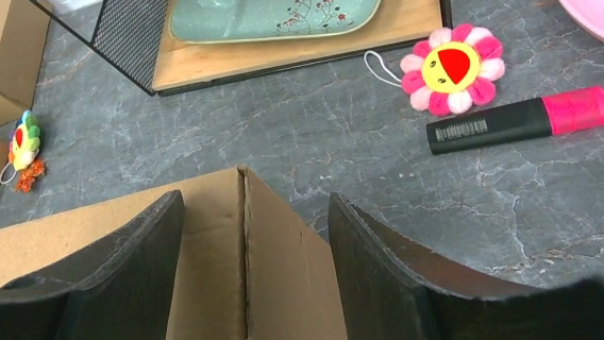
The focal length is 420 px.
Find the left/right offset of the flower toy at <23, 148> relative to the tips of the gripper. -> 27.8 cm to the left.
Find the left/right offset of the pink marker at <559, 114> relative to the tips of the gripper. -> 18.9 cm to the right.
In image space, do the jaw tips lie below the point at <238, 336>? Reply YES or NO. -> NO.
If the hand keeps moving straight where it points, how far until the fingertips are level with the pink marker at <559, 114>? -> 9.9 cm.
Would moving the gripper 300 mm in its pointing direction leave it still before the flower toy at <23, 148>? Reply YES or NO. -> NO.
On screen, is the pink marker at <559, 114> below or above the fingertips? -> Above.
